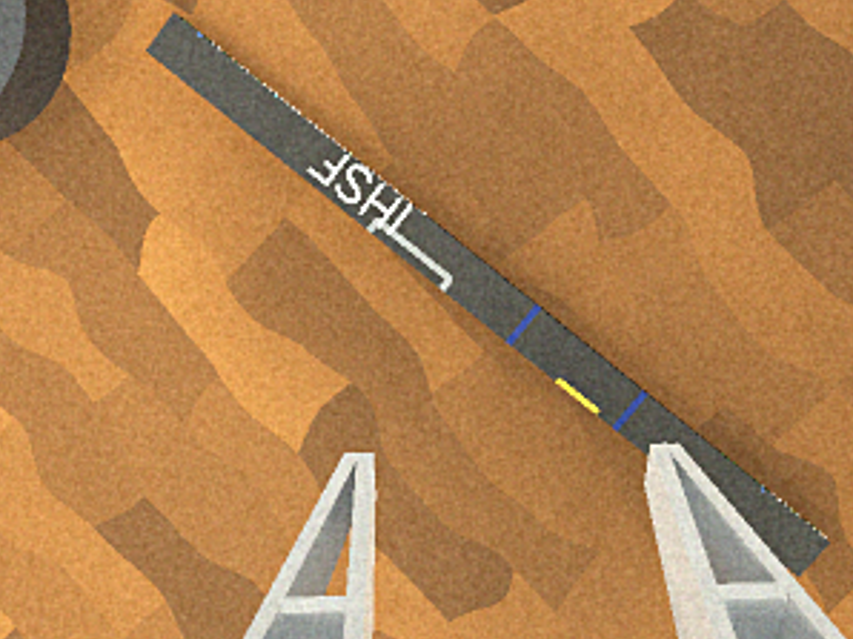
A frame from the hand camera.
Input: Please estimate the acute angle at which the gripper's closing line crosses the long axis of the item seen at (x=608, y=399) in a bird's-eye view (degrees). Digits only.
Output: 40
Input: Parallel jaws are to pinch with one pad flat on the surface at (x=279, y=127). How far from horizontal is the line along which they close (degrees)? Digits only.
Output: 89
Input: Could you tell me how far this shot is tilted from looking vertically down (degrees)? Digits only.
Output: 8
